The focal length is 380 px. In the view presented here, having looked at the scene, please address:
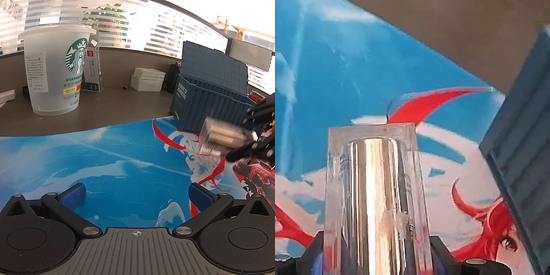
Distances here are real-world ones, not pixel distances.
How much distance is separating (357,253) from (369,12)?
0.246m

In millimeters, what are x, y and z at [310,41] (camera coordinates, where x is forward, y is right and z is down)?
(271, -75, -72)

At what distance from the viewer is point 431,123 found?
246mm

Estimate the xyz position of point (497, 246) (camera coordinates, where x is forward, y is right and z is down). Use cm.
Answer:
(20.3, 4.8, 6.0)

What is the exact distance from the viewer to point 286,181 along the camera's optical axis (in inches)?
7.84

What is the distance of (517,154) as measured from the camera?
20.5 cm

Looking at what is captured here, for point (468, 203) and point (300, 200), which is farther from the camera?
point (468, 203)

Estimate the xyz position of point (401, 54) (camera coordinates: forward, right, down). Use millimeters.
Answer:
(283, -8, -62)

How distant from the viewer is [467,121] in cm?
25.5

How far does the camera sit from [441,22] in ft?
1.064

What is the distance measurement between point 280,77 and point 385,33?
93 mm

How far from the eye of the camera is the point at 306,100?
0.777 ft

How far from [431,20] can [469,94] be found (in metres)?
0.091

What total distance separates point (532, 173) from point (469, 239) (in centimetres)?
4.9

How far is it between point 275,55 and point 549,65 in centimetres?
18.4

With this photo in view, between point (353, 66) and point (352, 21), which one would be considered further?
point (352, 21)

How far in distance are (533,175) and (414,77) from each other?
11.6 centimetres

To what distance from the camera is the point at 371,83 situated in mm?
257

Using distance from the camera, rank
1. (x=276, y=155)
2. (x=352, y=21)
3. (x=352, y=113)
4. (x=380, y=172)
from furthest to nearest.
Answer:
1. (x=352, y=21)
2. (x=352, y=113)
3. (x=276, y=155)
4. (x=380, y=172)

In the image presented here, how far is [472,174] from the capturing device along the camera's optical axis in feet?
0.752

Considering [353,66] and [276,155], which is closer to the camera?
[276,155]

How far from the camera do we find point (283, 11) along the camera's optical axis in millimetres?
288

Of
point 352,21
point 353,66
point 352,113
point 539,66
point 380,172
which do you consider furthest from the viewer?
point 352,21
